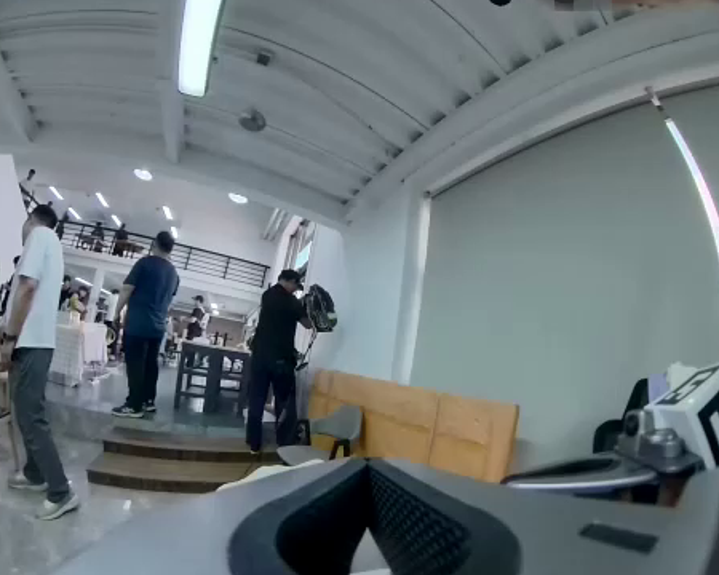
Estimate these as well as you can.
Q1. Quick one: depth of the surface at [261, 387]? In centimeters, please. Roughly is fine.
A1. About 181 cm.

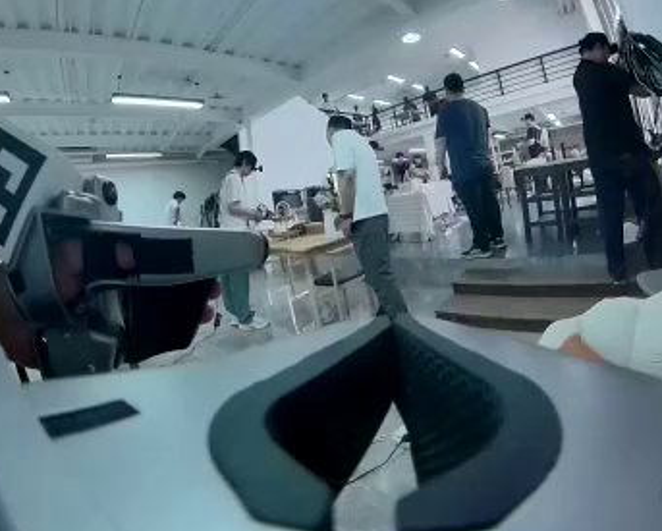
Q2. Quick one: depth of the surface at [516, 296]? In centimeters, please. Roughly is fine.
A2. About 198 cm.

